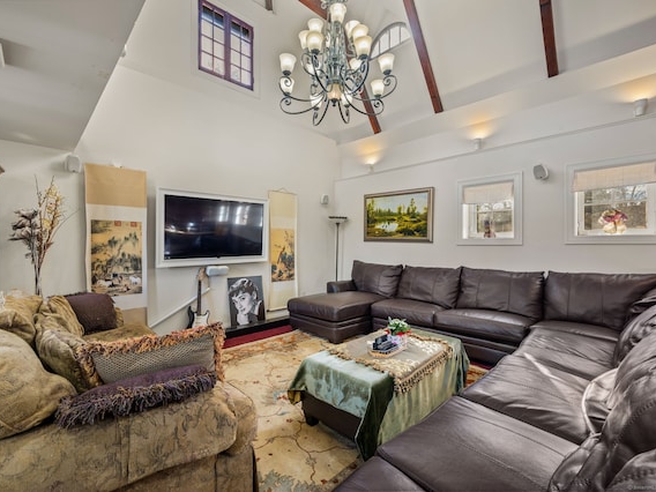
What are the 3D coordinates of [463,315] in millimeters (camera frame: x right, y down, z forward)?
(1444, 746, 3323)

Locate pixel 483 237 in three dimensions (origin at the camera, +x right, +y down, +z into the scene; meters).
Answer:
(2.11, -0.12, 4.24)

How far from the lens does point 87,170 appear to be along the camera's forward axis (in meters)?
3.06

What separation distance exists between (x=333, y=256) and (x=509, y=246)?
2.83m

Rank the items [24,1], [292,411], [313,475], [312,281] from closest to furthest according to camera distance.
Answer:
[24,1]
[313,475]
[292,411]
[312,281]

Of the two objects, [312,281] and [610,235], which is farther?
[312,281]

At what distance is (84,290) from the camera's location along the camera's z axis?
3.14m

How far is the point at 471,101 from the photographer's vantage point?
4255 millimetres

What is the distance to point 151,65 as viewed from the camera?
3520mm

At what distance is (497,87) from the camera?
13.3ft

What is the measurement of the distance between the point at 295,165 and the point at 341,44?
7.89 ft

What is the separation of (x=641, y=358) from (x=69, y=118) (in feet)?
12.1

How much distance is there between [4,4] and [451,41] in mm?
4412

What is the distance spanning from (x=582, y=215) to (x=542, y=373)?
102 inches

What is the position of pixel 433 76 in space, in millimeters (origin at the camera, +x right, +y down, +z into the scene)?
(1462, -2353, 4310)

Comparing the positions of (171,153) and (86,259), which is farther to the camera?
(171,153)

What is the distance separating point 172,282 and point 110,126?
73.3 inches

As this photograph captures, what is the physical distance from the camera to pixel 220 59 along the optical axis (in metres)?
4.13

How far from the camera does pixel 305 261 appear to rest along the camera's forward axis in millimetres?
5225

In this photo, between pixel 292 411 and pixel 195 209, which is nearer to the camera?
pixel 292 411

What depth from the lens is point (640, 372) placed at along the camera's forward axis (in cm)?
118

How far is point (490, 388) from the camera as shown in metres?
1.66

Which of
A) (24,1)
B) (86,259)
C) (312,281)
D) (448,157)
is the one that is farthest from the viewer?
(312,281)
